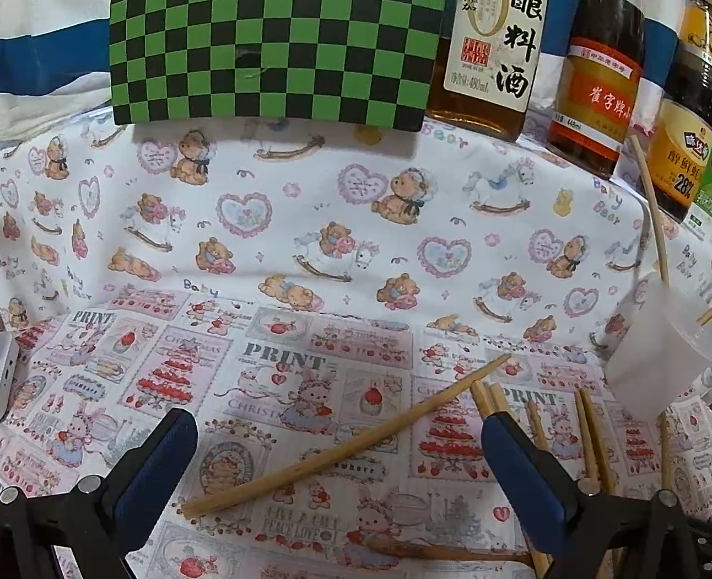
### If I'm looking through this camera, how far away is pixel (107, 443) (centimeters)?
About 13.6 cm.

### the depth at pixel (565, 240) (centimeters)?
The depth is 20.3 cm.

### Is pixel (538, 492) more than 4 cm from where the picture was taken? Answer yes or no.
yes

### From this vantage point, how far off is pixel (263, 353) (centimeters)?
21.2 cm.

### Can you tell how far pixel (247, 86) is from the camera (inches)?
Maybe 5.4 in.

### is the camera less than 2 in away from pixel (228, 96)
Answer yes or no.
no

